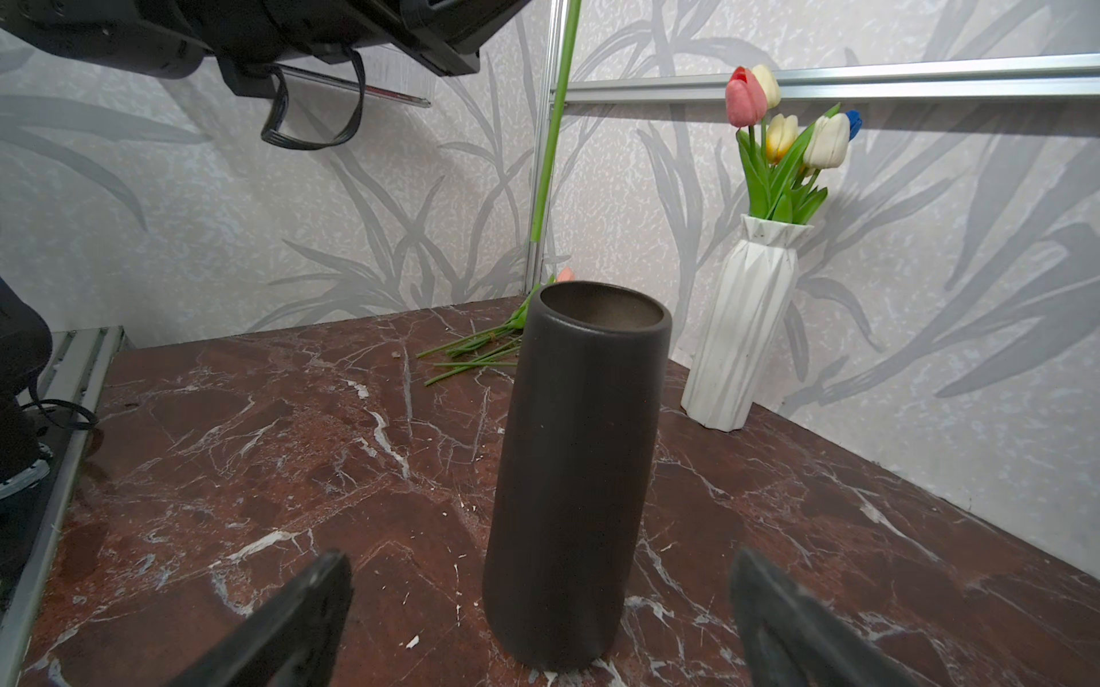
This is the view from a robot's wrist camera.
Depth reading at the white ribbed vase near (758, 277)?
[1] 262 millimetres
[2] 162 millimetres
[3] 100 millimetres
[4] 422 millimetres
4

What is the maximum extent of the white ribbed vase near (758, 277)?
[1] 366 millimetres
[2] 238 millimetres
2

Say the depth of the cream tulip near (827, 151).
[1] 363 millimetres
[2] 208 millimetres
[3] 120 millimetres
1

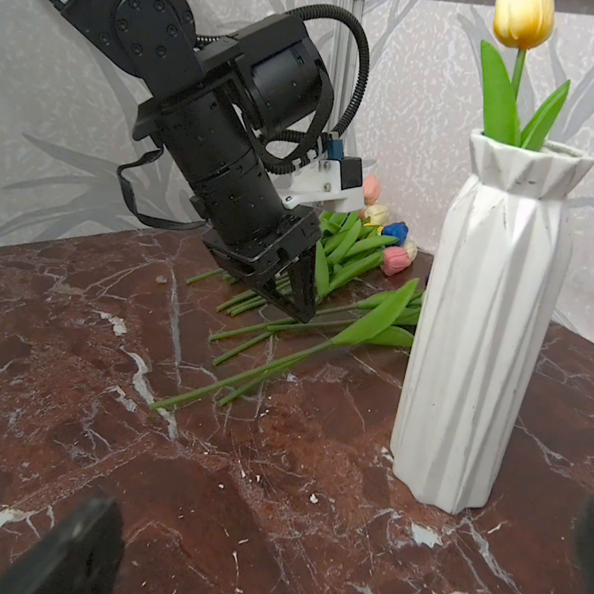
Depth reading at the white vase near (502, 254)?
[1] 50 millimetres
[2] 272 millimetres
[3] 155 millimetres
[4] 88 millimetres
2

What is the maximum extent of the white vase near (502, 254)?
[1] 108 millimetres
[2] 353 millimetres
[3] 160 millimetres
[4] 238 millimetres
4

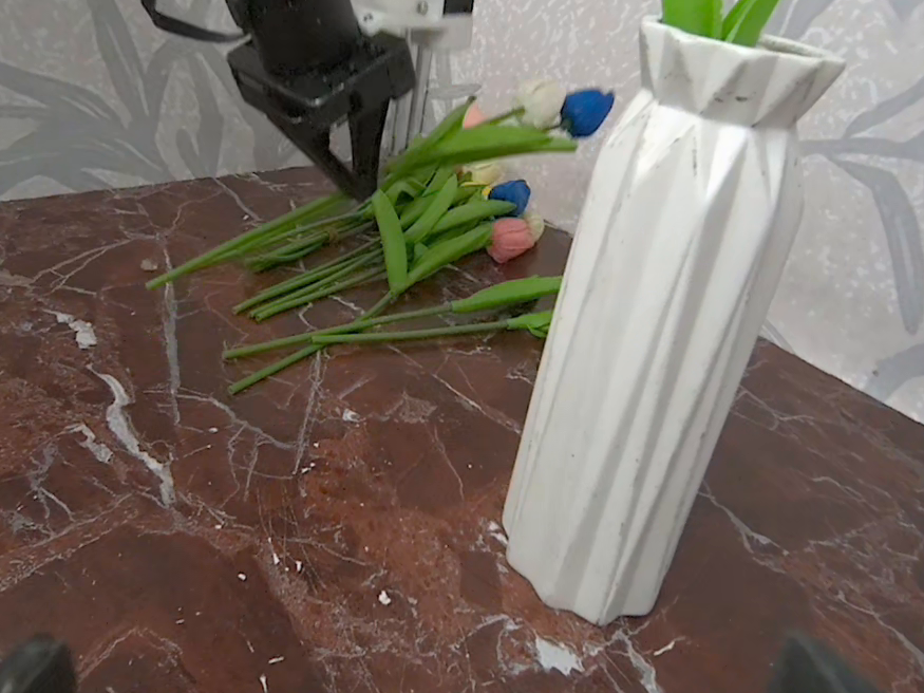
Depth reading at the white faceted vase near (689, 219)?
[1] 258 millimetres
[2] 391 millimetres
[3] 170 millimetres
1

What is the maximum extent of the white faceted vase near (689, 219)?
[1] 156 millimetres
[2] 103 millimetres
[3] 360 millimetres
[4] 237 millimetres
4

